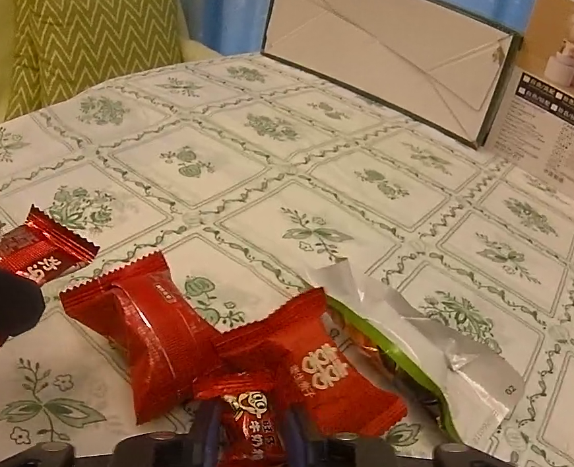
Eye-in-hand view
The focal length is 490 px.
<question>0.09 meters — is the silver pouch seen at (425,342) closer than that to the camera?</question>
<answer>Nope</answer>
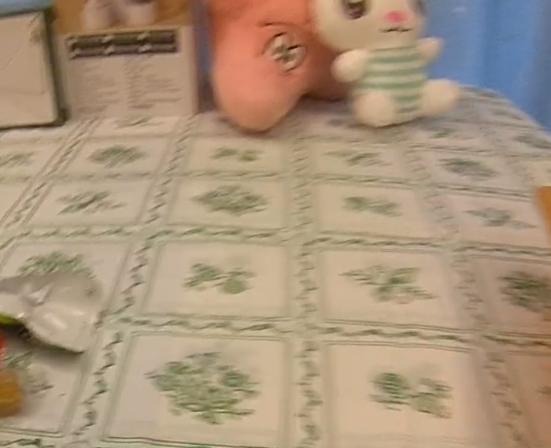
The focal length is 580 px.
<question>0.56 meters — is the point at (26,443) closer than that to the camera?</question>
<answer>Yep</answer>
